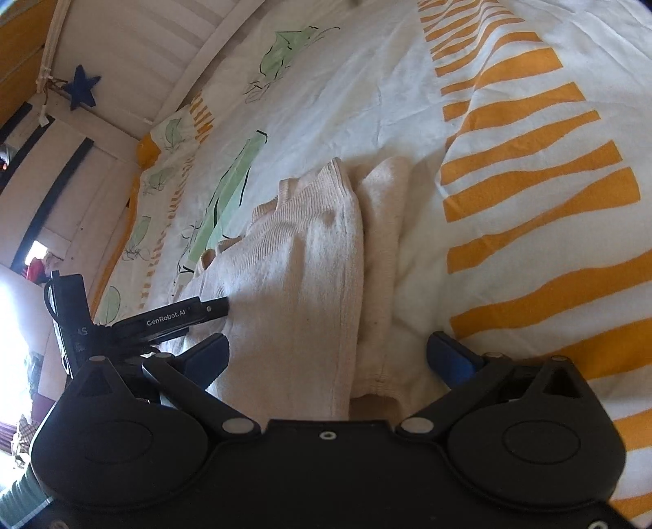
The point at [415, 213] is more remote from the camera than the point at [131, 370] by 7.9 cm.
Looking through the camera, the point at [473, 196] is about 13.1 cm away.
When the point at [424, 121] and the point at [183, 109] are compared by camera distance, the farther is the point at [183, 109].
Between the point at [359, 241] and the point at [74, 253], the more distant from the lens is the point at [74, 253].
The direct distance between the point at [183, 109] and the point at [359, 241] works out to 116.8 cm.
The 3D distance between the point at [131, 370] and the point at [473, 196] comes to 15.5 cm.
